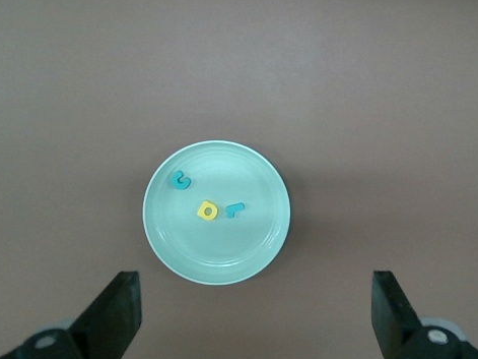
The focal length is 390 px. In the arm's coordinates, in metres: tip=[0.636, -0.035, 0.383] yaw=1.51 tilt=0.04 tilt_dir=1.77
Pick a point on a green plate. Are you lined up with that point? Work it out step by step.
Green plate: at (225, 248)
Where the gripper would land: (264, 153)
Offset right in the picture: about -0.057 m
Offset up in the picture: about -0.132 m
Picture right, in the arm's axes = (cos(yaw), sin(yaw)) = (cos(1.51), sin(1.51)) = (0.061, 0.998)
Picture up, in the arm's axes = (-sin(yaw), cos(yaw)) = (-0.998, 0.061)
Move = offset right * picture right + offset up * picture up = -0.057 * (0.061, 0.998) + (-0.132) * (-0.998, 0.061) = (0.128, -0.065) m
Target = tip + move = (0.636, -0.035) + (0.128, -0.065) = (0.764, -0.100) m
Length of the move = sqrt(0.128^2 + (-0.065)^2) = 0.144 m
Lined up (within 0.02 m)? 0.144 >= 0.02, so no
